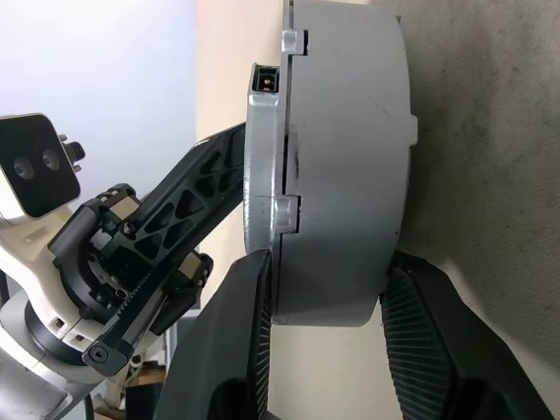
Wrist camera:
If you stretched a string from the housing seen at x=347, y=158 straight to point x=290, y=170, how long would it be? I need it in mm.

12 millimetres

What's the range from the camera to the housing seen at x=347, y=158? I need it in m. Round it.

0.08 metres

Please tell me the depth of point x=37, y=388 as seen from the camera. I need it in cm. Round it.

17 centimetres

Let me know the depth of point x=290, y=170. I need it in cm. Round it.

8 centimetres

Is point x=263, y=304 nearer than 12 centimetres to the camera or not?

yes

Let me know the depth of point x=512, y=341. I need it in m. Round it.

0.08 metres

